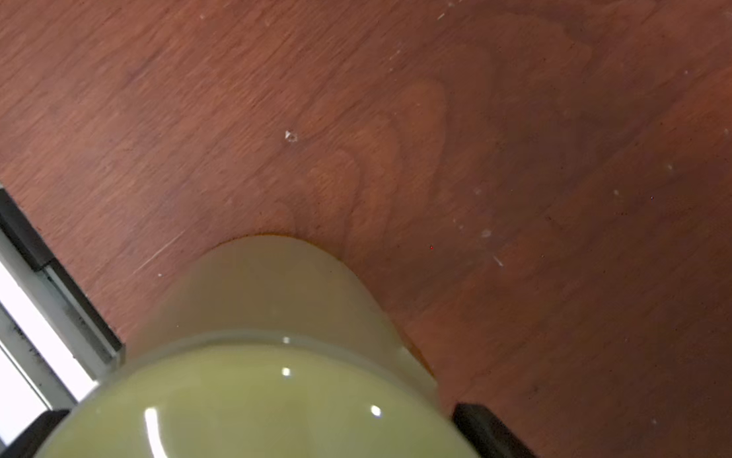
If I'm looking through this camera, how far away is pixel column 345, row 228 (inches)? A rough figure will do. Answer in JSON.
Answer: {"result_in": 6}
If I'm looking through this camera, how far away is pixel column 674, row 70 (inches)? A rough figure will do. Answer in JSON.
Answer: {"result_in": 6}
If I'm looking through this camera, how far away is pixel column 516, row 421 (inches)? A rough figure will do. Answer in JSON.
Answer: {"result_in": 7}
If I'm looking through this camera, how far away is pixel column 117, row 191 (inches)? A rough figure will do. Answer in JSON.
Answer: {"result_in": 5}
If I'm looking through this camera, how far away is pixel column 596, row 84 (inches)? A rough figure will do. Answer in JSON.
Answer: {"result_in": 6}
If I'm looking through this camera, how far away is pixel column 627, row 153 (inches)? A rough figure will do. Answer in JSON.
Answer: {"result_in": 7}
